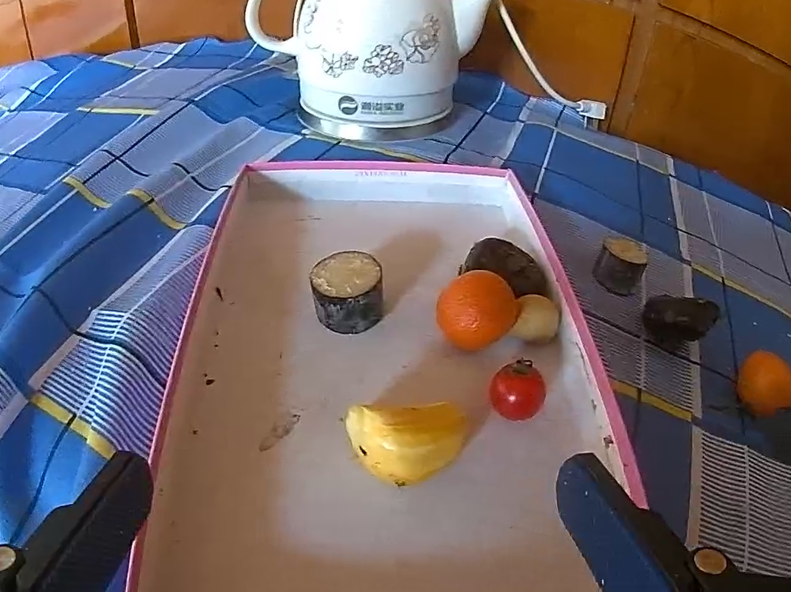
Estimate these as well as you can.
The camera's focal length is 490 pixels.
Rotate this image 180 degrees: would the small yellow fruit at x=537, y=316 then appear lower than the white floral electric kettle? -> no
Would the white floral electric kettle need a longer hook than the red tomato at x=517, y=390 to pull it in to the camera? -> yes
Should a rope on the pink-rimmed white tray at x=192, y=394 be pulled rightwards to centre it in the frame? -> yes
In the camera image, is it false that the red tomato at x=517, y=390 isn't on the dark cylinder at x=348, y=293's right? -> yes
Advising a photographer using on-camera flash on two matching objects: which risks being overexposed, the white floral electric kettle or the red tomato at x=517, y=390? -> the red tomato
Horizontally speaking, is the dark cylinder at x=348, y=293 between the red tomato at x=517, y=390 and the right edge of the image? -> no
